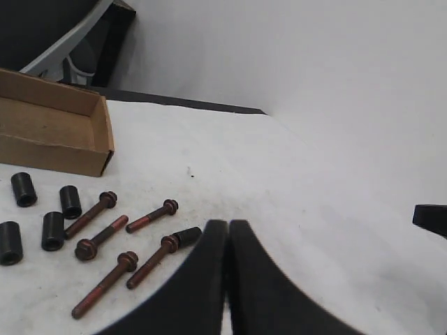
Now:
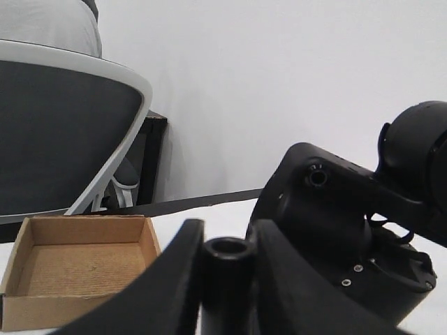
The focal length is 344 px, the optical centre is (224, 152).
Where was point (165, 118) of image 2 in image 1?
[134, 11]
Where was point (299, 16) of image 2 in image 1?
out of view
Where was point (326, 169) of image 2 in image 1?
moved
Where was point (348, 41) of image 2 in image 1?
out of view
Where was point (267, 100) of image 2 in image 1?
[243, 19]
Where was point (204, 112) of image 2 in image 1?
[178, 15]
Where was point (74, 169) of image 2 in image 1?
[31, 34]
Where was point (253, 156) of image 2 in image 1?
[215, 73]
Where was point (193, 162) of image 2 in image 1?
[154, 65]
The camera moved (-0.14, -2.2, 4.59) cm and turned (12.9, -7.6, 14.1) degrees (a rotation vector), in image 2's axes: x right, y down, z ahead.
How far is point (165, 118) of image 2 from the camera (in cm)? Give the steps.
Same point in image 1: (134, 11)
Lens distortion: small
Corrected for the turn = (134, 11) rotated by (-12.9, 7.6, -14.1) degrees = (165, 115)
Shift in y = 115 - 118 = -3 px, too small to triangulate
Estimated depth: about 156.7 cm
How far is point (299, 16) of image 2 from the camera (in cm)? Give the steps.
Same point in image 1: out of view, so can't triangulate
Estimated depth: about 95.7 cm
